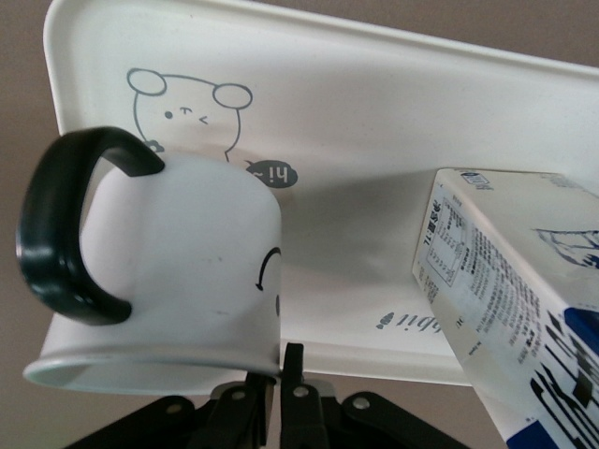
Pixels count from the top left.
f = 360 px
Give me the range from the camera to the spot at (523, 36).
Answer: Roughly 167 mm.
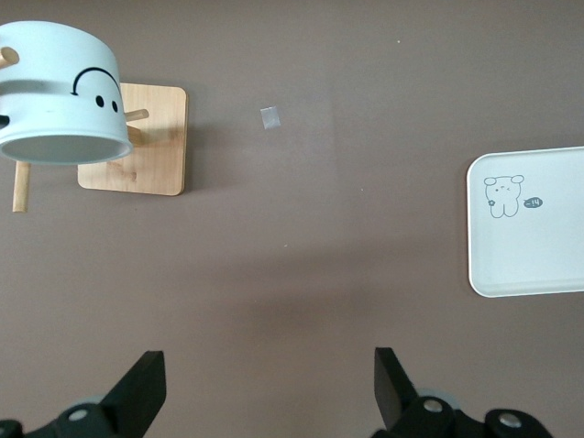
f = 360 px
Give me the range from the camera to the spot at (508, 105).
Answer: Roughly 520 mm.
